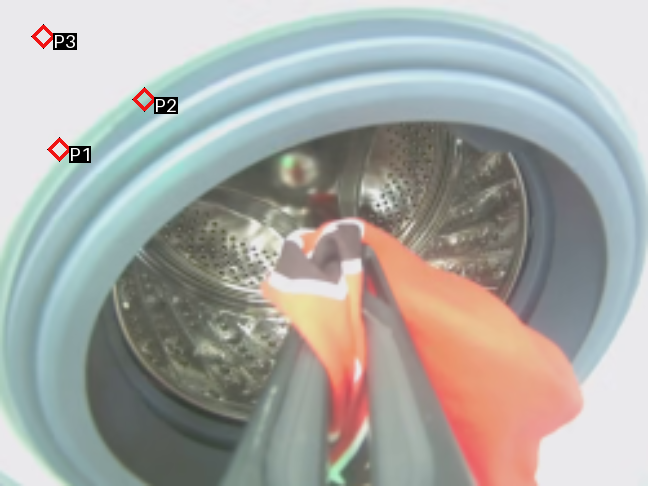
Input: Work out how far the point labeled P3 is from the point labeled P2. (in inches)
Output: 1.1 inches
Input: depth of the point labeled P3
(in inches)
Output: 3.6 inches
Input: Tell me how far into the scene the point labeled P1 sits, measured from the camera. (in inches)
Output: 4.2 inches
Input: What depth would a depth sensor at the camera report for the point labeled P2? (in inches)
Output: 3.9 inches
